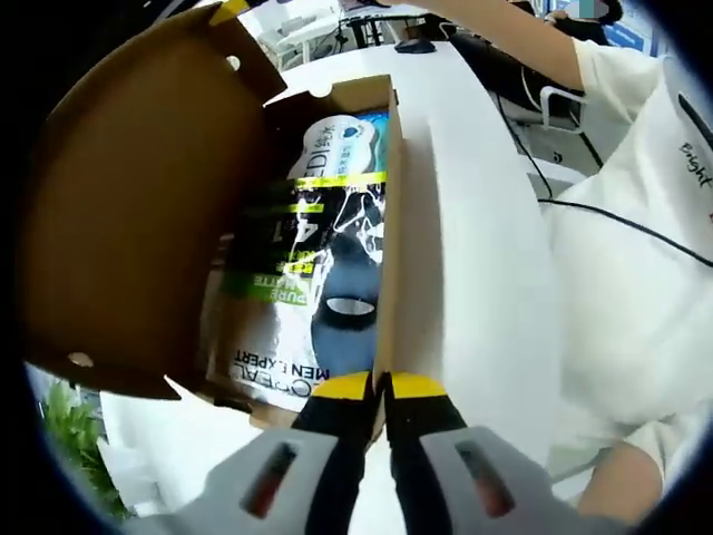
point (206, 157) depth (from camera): 0.145m
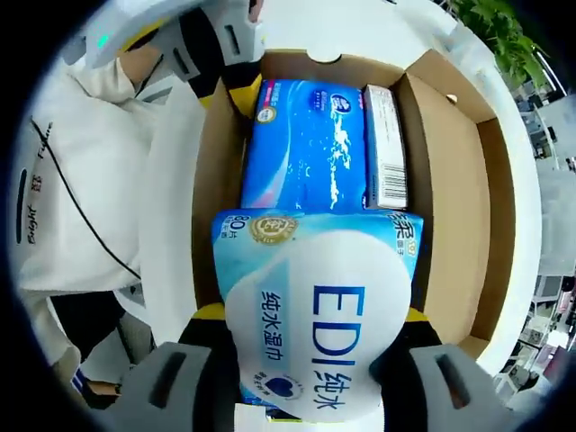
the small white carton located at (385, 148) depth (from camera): 0.134m
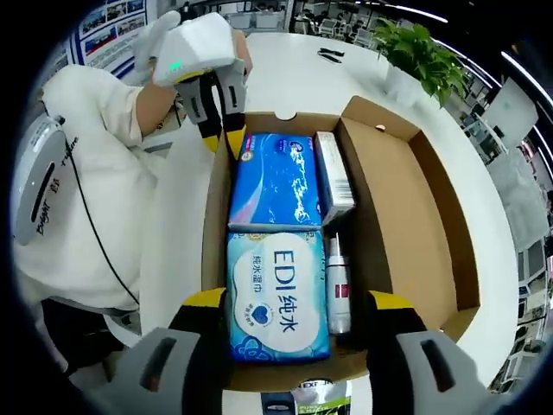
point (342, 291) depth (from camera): 0.179m
